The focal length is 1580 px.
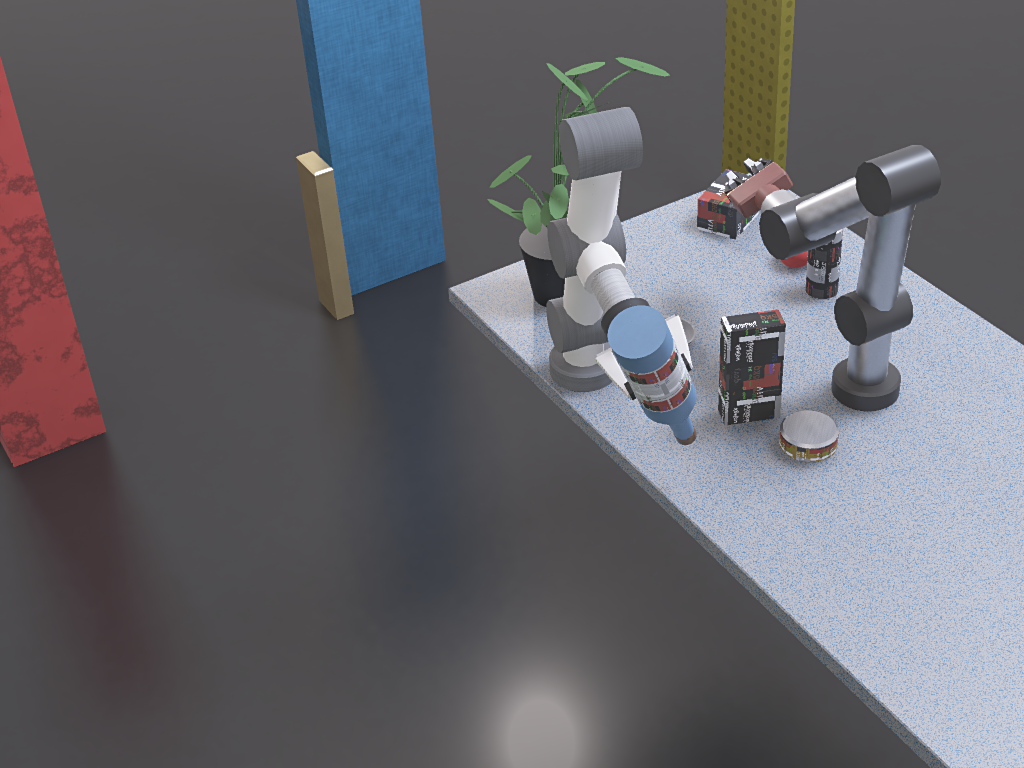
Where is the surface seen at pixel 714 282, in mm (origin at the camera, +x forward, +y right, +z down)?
(2661, 342, -171)

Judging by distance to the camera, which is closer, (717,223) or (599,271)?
(599,271)

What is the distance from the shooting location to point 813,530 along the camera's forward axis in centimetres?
217.9

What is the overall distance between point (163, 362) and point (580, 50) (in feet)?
6.172

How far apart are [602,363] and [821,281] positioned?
603 mm

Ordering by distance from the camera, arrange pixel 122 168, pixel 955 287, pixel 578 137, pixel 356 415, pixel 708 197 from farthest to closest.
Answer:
pixel 122 168 → pixel 955 287 → pixel 356 415 → pixel 708 197 → pixel 578 137

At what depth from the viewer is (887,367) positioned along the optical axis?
236.7 cm

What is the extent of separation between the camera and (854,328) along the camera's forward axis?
2.299 meters

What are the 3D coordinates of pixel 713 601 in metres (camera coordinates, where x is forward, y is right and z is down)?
(3.101, 0.396, 0.428)

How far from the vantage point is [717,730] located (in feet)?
9.354

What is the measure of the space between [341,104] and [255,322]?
60.8cm

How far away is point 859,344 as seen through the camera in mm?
2301

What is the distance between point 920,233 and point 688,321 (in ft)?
5.715

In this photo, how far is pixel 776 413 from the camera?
7.760ft

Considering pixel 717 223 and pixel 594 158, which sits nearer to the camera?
pixel 594 158

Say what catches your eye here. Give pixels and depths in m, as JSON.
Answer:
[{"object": "can", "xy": [824, 269], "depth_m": 2.561}, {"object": "box", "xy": [751, 367], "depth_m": 2.304}]

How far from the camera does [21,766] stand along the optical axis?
287.8 cm

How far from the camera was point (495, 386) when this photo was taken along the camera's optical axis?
3678 millimetres
